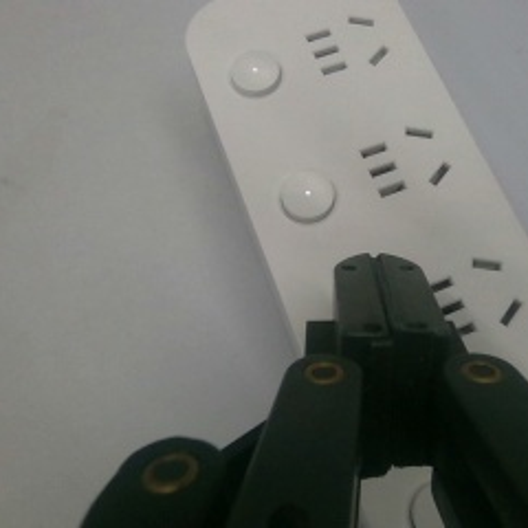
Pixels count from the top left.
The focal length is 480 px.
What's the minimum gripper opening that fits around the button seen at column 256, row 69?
1.4 centimetres
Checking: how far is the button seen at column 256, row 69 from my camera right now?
13.7 centimetres
